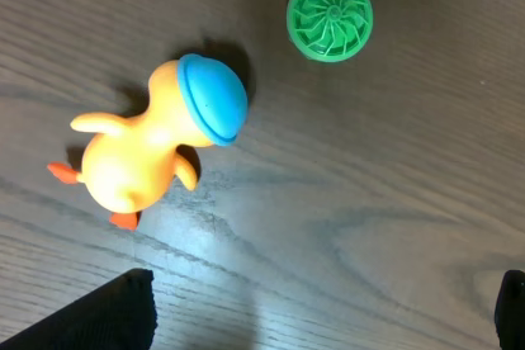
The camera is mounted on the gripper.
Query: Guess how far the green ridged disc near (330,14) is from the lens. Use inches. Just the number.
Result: 9.4
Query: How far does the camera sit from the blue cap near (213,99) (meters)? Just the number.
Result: 0.216
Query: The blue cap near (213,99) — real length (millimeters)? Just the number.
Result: 50
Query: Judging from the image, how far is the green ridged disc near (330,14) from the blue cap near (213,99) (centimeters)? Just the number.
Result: 8.4
